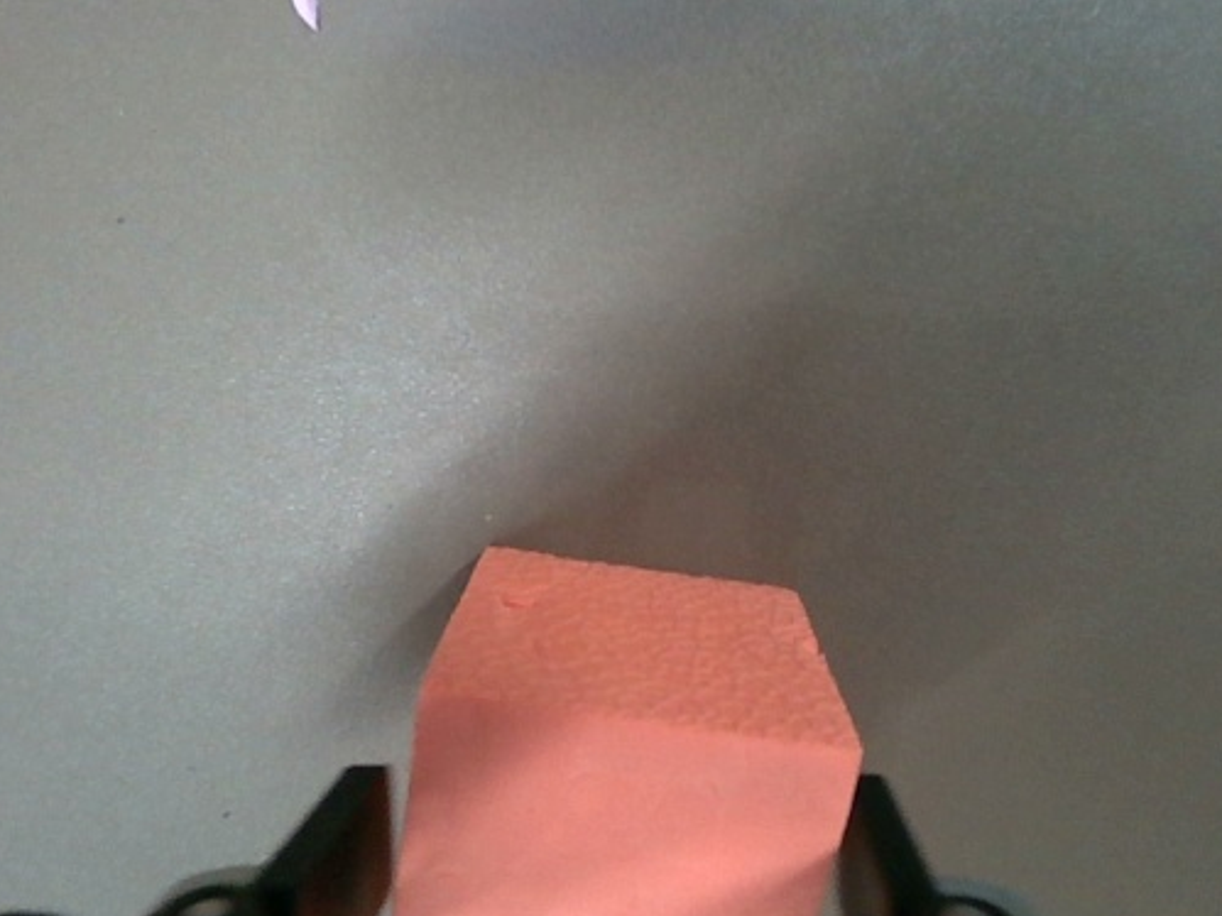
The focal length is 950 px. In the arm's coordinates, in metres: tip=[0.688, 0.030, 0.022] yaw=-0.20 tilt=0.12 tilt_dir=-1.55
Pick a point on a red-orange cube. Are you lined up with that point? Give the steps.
Red-orange cube: at (620, 826)
Spot straight below the gripper: (614, 837)
Gap right in the image ≈ 0.003 m
Gap up in the image ≈ 0.021 m
Image right, in the arm's axes = (cos(yaw), sin(yaw)) = (cos(-0.20), sin(-0.20)) = (0.980, -0.199)
Image up, in the arm's axes = (-sin(yaw), cos(yaw)) = (0.199, 0.980)
Move = gap right · image right + gap up · image up = 0.003 · (0.980, -0.199) + 0.021 · (0.199, 0.980) = (0.007, 0.020) m
Goal = tip + move = (0.688, 0.030) + (0.007, 0.020) = (0.695, 0.050) m
Length of the move = √(0.007² + 0.020²) = 0.021 m
Lined up (within 0.02 m)? 0.021 ≥ 0.02, so no
